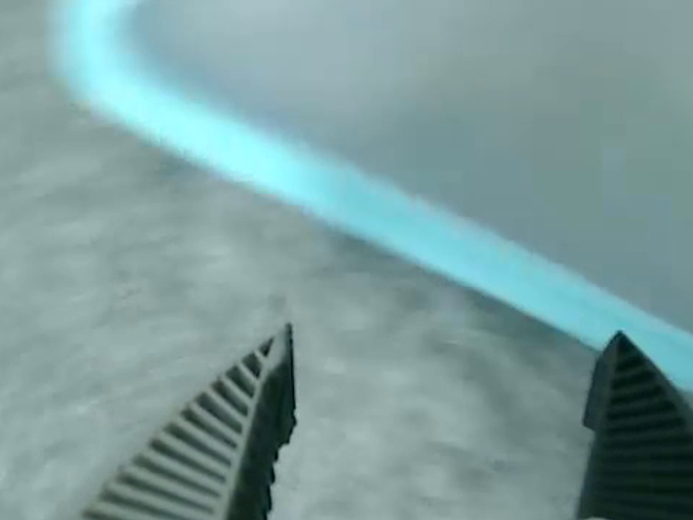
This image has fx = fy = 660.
In the real scene, point (551,401) and point (166,83) are separated by 13 centimeters, point to point.
The camera's distance to point (402,143) comes out to 17 centimeters.
The camera is separated from point (50,165) by 19 centimeters.
The depth of point (385,187) exceeds that of point (271,404) by 6 centimeters.
Point (50,165) lies at a distance from point (402,143) of about 10 centimeters.
